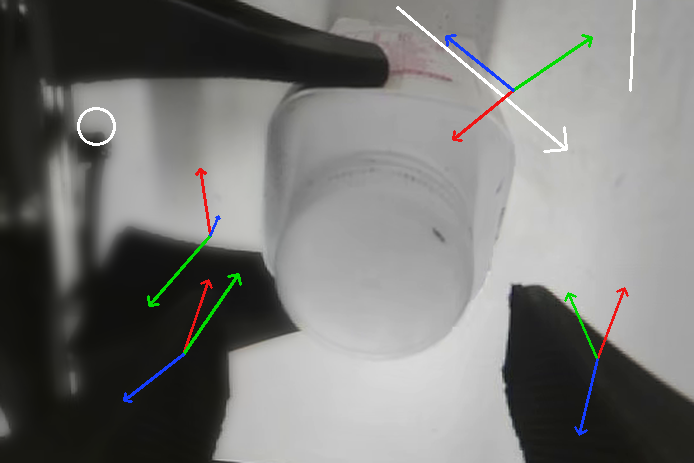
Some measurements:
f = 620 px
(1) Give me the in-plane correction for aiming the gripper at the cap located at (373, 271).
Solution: right by 0.0 inches, up by 0.5 inches
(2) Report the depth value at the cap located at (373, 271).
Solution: 4.7 inches
